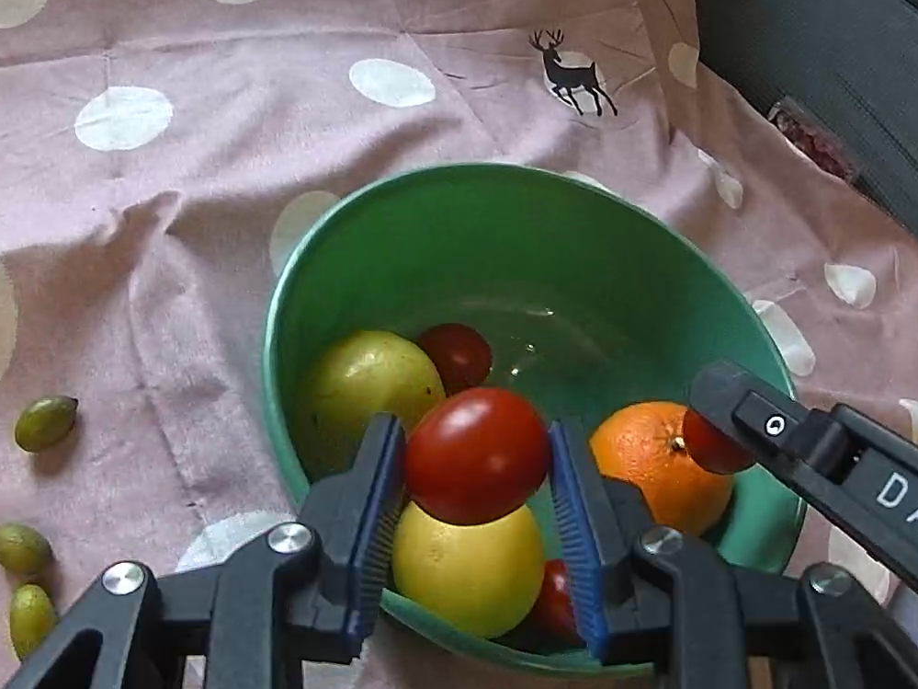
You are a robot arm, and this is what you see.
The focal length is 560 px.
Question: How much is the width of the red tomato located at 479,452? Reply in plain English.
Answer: Roughly 0.031 m.

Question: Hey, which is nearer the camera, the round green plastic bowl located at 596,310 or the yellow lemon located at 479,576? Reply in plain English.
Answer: The yellow lemon.

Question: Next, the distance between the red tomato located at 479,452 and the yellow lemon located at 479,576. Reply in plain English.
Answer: The distance is about 0.071 m.

